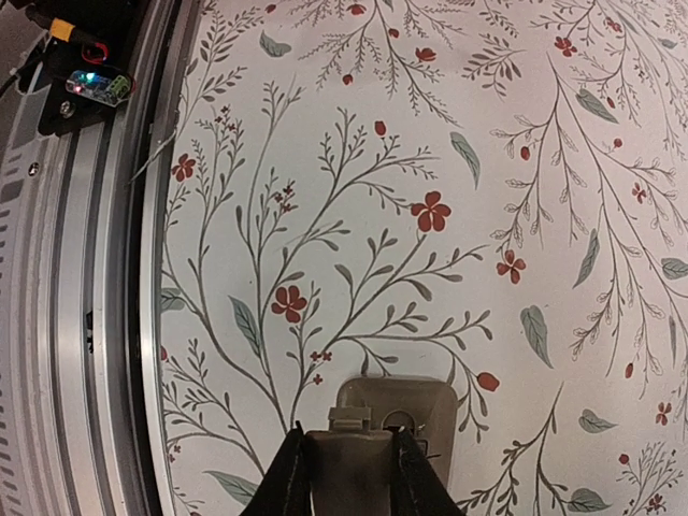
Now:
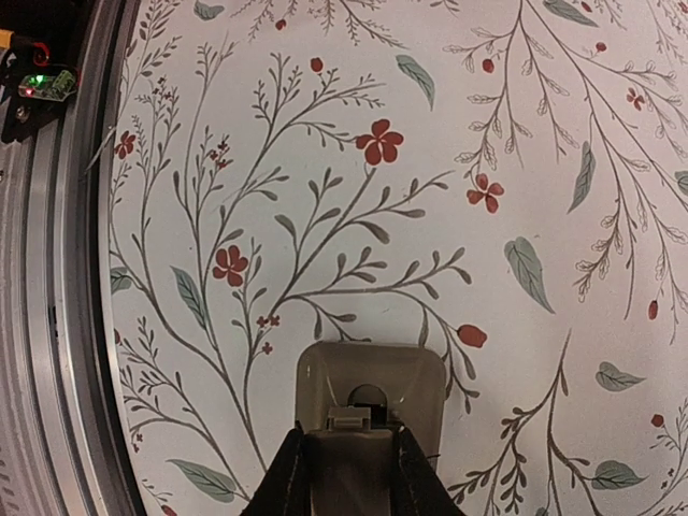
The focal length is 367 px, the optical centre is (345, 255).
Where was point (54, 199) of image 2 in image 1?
[97, 205]
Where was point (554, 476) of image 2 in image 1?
[539, 498]
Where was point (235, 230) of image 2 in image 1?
[297, 272]
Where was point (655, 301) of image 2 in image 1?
[631, 364]
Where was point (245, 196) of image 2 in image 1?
[308, 242]
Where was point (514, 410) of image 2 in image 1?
[513, 442]
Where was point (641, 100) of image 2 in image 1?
[643, 194]
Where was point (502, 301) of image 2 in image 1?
[514, 356]
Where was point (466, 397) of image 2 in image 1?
[478, 429]
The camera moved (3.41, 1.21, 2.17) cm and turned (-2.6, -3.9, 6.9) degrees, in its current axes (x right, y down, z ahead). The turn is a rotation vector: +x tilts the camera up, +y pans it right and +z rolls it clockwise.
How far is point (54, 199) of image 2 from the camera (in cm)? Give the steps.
Match in image 1: (97, 205)
Lens distortion: too large to triangulate
Depth by eye ≈ 16.4 cm
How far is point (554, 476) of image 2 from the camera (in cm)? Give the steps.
Match in image 1: (539, 498)
Lens distortion: too large to triangulate
Depth by eye ≈ 11.1 cm
